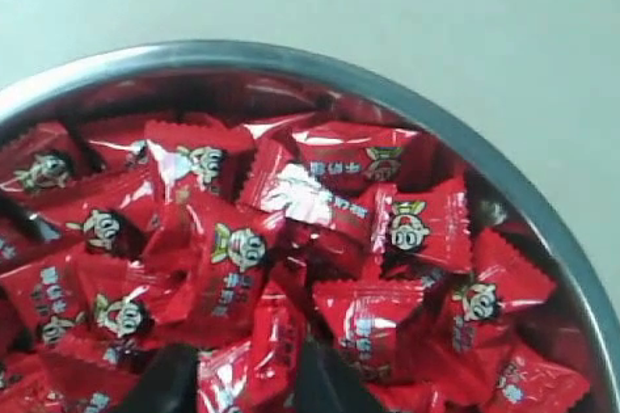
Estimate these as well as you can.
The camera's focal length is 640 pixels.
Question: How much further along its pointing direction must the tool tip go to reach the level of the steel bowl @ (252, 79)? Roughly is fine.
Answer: Around 0.09 m.

